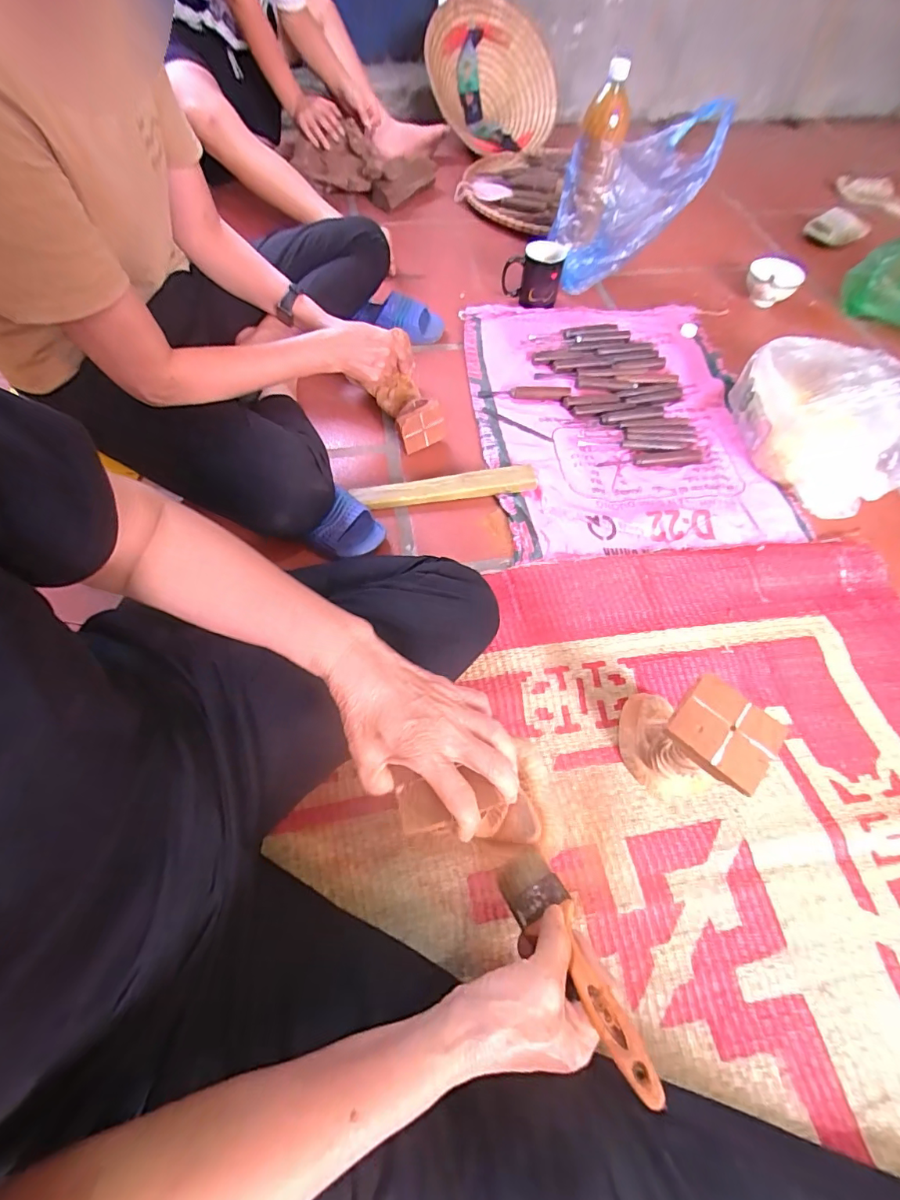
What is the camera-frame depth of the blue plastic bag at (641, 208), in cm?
90.9
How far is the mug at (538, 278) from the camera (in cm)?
93.2
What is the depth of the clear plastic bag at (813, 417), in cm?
71.8
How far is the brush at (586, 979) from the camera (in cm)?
34.5
